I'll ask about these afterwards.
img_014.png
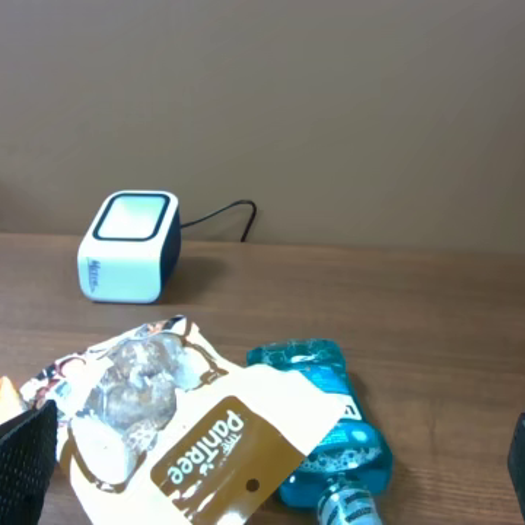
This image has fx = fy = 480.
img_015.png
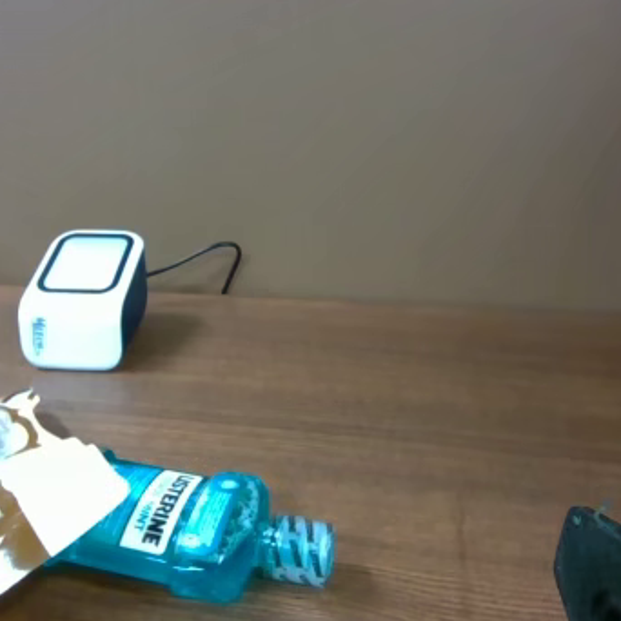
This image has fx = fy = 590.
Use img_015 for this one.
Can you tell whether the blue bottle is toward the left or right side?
Left.
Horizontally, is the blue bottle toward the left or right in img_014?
Right.
